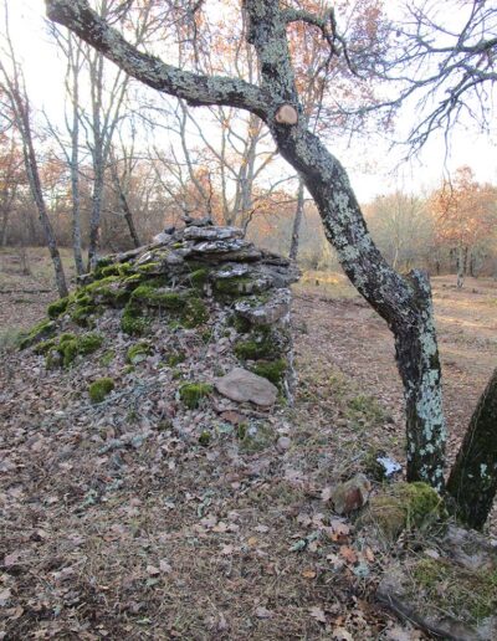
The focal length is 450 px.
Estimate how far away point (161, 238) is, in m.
7.90
